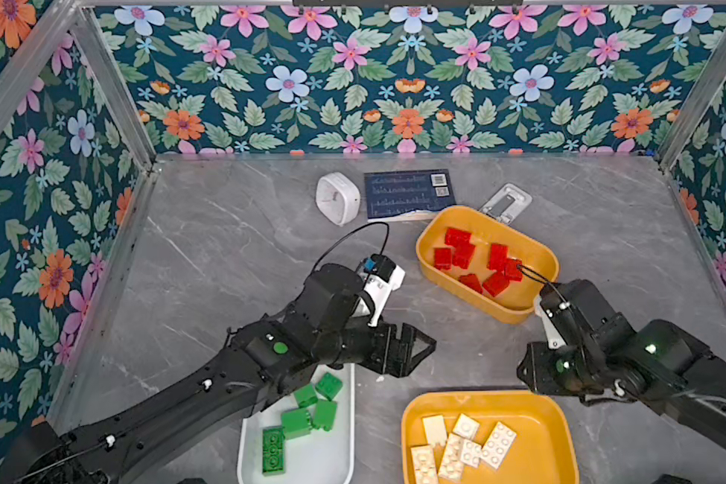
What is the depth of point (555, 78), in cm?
111.3
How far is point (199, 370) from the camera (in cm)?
53.8
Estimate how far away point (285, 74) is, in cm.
110.0
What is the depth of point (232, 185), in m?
1.177
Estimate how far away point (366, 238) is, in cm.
108.6
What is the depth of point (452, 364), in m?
0.923
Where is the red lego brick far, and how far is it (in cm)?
(459, 240), 105.2 cm
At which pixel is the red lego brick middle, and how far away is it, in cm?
(497, 253), 103.5 cm
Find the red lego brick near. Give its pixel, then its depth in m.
(494, 283), 1.009 m
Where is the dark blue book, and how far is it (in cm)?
(389, 196), 113.9 cm
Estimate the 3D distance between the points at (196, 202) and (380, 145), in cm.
41.8
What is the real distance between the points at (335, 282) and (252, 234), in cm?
51.8
